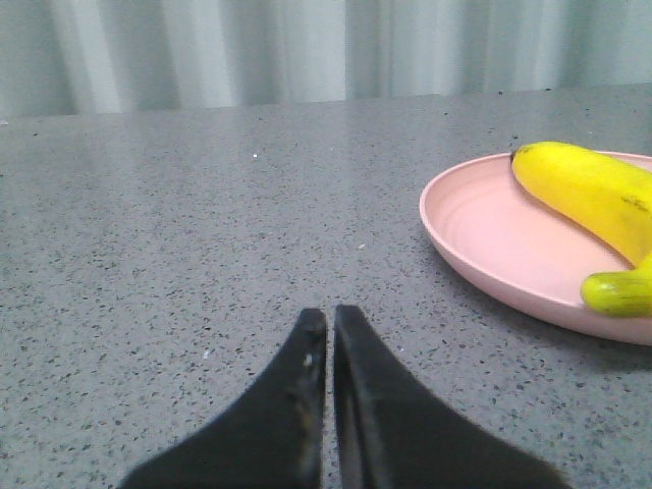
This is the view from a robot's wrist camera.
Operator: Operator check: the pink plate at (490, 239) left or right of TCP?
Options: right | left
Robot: right
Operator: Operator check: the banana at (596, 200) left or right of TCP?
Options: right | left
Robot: right
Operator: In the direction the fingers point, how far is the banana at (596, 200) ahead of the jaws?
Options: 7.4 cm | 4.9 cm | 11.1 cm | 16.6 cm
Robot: 16.6 cm
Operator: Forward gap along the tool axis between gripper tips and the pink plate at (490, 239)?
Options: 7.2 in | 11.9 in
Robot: 7.2 in
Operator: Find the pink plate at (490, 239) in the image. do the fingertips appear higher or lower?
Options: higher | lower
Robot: lower
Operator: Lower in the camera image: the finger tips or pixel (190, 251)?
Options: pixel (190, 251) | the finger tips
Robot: the finger tips
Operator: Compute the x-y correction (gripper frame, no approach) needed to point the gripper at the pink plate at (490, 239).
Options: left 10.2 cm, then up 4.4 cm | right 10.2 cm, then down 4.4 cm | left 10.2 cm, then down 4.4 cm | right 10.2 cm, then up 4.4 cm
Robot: right 10.2 cm, then down 4.4 cm
